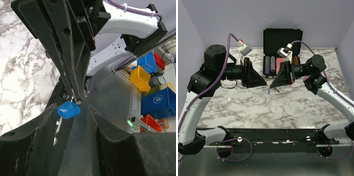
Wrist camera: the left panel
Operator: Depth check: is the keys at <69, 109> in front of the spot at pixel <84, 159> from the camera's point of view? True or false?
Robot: True.
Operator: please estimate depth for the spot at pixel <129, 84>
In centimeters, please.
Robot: 104.8 cm.
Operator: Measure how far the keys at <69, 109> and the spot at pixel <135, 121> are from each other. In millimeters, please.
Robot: 801 mm.
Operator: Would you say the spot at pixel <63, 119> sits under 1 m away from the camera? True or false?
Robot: True.
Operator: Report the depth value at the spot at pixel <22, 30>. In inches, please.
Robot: 25.9 in.
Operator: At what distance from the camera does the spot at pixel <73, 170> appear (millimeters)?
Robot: 565 mm.
